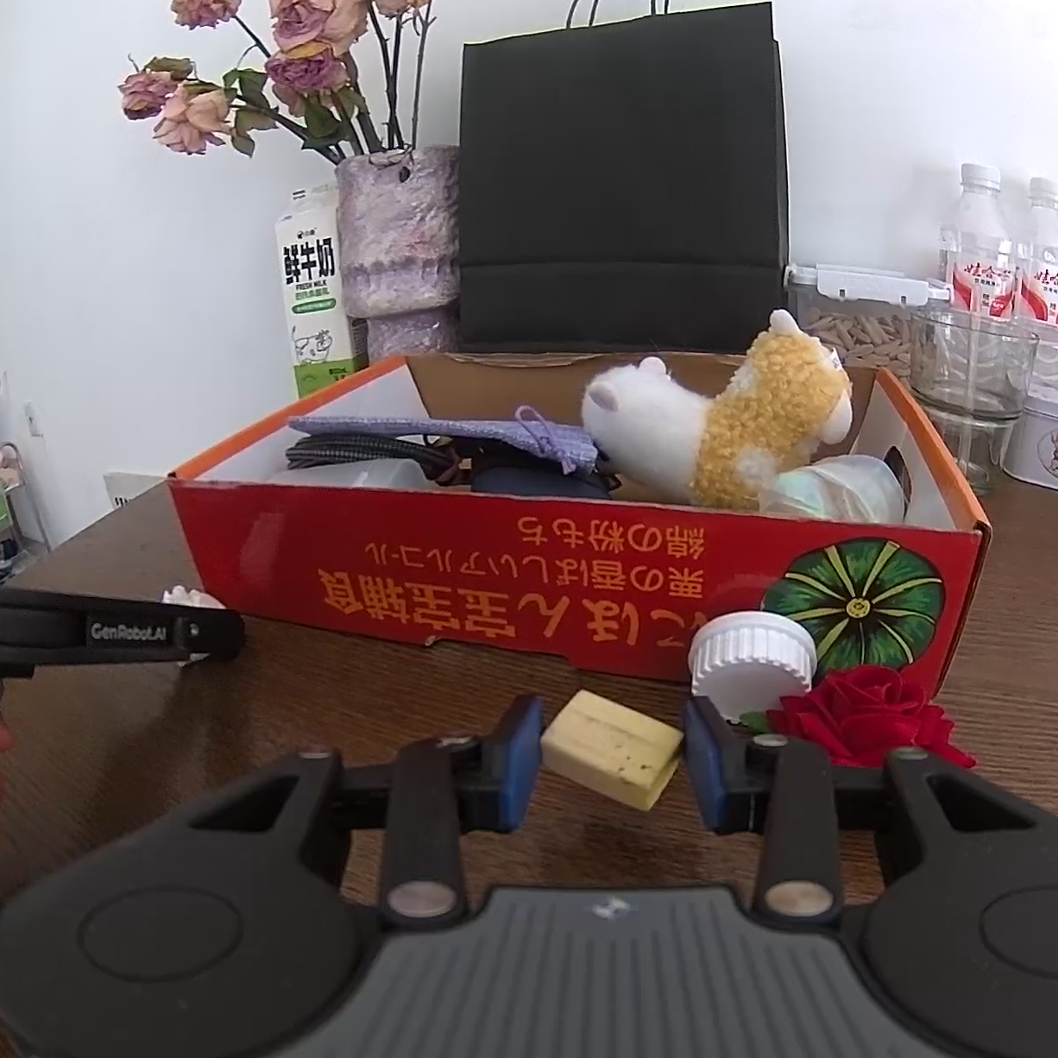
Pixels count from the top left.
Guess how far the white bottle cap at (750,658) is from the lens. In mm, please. 185 millimeters.
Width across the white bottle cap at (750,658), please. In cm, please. 3.9 centimeters.
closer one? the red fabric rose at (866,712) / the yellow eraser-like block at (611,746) The yellow eraser-like block.
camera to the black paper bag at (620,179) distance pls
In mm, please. 404 millimeters.
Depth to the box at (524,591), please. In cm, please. 21.7 centimeters.
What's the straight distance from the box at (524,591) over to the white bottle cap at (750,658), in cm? 8.0 centimeters.
